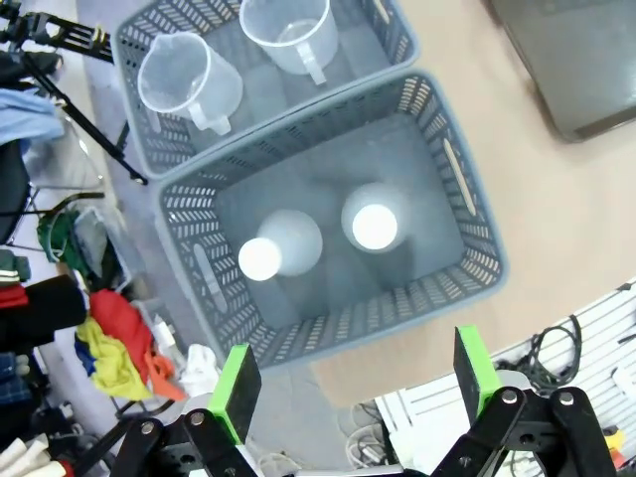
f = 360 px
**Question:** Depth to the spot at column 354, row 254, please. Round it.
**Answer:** approx. 0.45 m

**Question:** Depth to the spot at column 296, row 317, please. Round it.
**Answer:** approx. 0.47 m

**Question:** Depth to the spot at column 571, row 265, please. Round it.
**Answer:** approx. 0.41 m

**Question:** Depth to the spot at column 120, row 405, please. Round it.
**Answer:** approx. 1.47 m

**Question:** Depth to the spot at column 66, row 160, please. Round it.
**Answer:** approx. 1.52 m

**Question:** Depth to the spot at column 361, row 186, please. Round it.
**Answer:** approx. 0.44 m

